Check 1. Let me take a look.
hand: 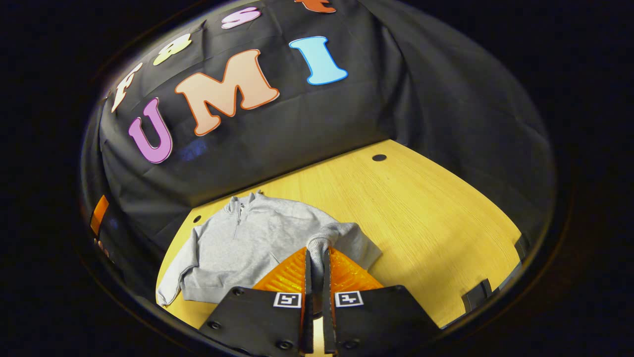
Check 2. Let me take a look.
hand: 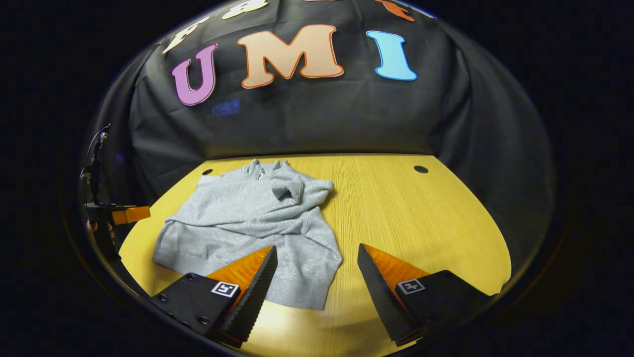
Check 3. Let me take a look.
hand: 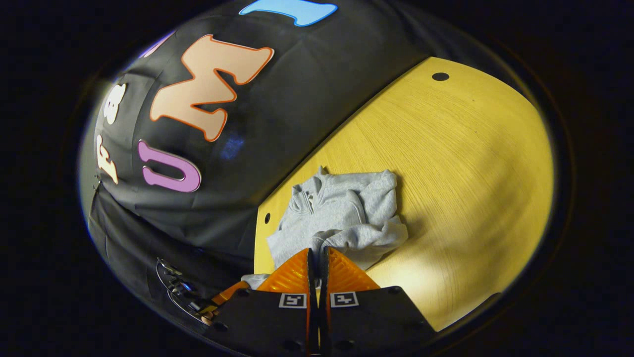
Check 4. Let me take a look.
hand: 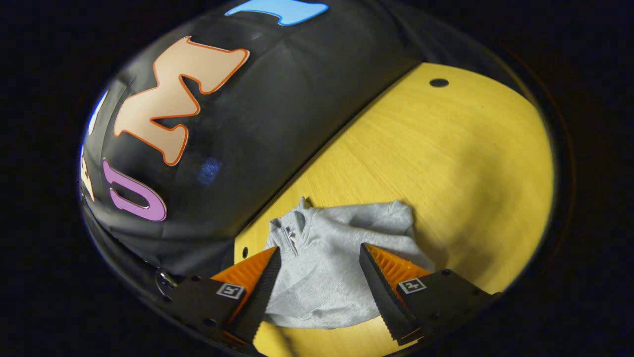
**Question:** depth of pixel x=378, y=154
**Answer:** 11.3 inches

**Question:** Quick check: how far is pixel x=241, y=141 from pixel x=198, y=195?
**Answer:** 9.4 inches

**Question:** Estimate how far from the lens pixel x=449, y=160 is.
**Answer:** 6.8 inches

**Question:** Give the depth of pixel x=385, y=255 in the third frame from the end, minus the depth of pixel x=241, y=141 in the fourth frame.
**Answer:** -8.6 inches

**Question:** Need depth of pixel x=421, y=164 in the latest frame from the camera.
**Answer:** 8.3 inches

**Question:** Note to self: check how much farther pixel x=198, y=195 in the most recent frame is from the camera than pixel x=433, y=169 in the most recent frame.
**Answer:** 7.2 inches

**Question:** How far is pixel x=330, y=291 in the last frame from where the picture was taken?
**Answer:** 6.8 inches

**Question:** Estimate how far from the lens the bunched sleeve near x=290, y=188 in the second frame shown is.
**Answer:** 11.4 inches

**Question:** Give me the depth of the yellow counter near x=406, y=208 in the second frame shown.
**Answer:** 12.6 inches

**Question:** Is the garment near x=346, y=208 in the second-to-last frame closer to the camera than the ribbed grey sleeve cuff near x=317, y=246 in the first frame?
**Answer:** no

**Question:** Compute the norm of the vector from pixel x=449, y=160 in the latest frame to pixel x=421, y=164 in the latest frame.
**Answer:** 2.0 inches

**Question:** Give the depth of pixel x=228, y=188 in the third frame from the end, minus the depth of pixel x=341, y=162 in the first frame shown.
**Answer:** -9.4 inches

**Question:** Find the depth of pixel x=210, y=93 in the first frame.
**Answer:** 16.7 inches

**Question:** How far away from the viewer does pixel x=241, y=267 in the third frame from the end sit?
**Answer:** 3.8 inches

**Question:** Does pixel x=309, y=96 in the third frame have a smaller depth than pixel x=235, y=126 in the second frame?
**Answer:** yes

